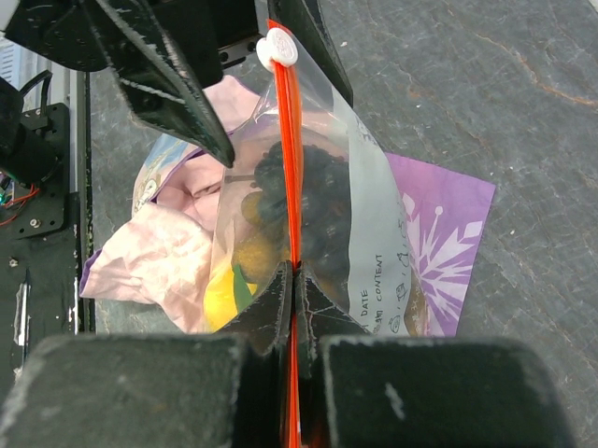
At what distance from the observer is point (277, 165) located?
17.8 centimetres

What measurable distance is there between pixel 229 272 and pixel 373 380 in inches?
6.14

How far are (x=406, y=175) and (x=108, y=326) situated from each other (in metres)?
0.382

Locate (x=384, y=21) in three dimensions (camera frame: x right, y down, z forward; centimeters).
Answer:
(12.2, -29.2, 51.6)

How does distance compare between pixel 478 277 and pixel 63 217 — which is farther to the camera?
pixel 63 217

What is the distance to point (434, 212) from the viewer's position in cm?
40.8

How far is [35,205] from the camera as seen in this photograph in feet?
1.511

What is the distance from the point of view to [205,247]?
316mm

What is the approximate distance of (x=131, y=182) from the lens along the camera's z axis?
469 mm

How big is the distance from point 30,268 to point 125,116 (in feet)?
0.762

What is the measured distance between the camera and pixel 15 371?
0.396 meters

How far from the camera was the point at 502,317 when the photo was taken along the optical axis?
36.6 centimetres

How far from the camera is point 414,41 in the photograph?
1.630ft

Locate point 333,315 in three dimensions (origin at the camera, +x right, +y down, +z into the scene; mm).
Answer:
(8, 22, 90)

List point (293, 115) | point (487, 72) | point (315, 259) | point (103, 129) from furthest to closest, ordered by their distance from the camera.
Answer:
point (103, 129) > point (487, 72) > point (315, 259) > point (293, 115)

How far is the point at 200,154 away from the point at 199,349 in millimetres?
381

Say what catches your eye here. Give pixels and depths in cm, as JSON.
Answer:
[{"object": "white slider", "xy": [276, 47], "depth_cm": 13.3}]

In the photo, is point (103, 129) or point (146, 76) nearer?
point (146, 76)
